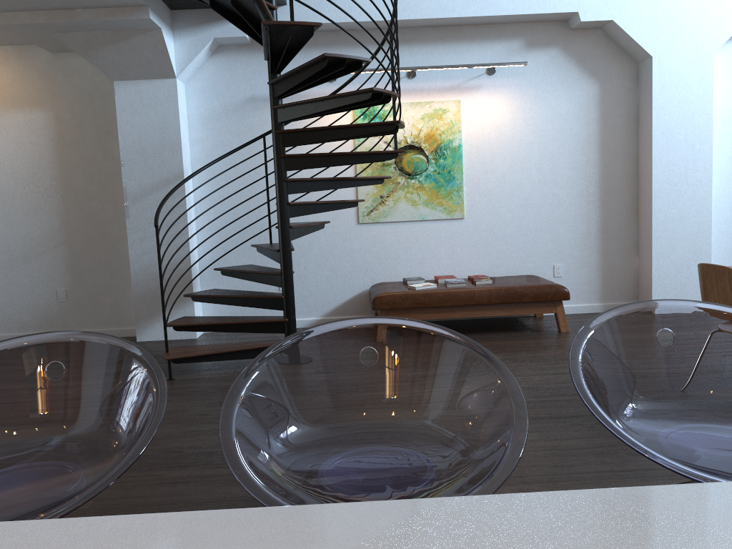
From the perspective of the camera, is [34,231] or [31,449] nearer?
[31,449]

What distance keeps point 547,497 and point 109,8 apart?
5667mm

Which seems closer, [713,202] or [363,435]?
[363,435]

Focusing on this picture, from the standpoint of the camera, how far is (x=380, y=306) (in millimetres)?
5729

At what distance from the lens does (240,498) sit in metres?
2.77

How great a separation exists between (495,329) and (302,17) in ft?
11.5

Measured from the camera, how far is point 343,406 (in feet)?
4.22

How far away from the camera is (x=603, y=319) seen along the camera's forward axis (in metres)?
1.32

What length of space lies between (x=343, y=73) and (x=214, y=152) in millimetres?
2444

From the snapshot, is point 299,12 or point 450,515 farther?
point 299,12

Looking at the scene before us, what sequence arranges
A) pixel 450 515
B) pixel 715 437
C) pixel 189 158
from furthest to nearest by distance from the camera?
pixel 189 158 → pixel 715 437 → pixel 450 515

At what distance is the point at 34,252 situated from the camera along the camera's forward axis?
6526 mm

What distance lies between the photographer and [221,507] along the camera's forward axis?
270 centimetres

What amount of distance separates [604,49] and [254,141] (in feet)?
11.9

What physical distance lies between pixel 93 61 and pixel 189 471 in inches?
173

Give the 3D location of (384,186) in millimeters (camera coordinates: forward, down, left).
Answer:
(6513, -900, -187)

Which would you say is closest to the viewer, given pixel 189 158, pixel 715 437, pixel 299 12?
pixel 715 437

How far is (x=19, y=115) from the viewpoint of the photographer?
6.37 metres

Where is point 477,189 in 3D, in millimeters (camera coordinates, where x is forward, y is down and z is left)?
(6545, -882, -1148)

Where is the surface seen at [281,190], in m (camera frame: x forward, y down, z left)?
(5.01, -0.66, 0.67)

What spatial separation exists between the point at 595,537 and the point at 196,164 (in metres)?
6.24

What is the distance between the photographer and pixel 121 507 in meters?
2.75

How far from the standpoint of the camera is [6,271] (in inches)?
257
